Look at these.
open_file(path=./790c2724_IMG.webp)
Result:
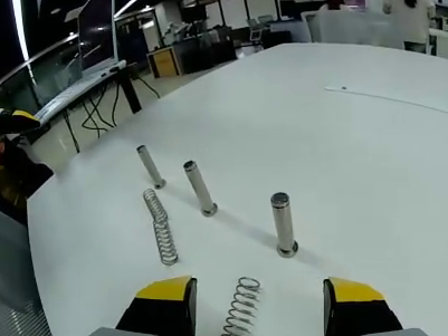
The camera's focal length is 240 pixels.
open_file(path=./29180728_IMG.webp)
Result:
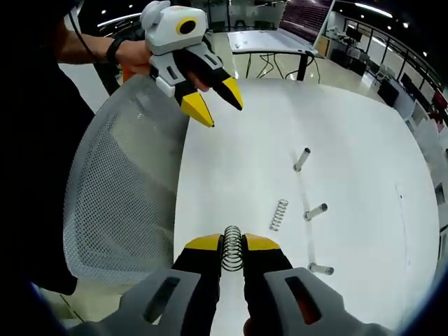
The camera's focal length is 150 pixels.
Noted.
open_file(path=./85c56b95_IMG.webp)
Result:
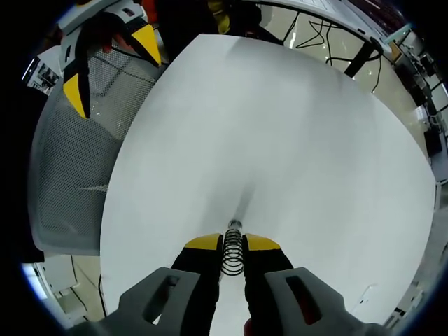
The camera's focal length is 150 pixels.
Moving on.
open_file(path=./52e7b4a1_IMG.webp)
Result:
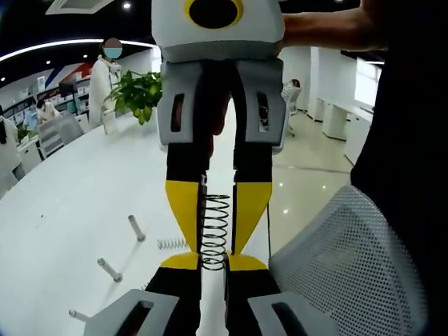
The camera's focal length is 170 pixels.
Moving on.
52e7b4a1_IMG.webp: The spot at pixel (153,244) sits 25.6 centimeters from the camera.
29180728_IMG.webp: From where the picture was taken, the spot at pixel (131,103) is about 23.0 centimeters away.
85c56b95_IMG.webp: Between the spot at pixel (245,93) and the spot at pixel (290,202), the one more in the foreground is the spot at pixel (290,202).
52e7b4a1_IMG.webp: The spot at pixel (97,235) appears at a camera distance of 25.4 centimeters.
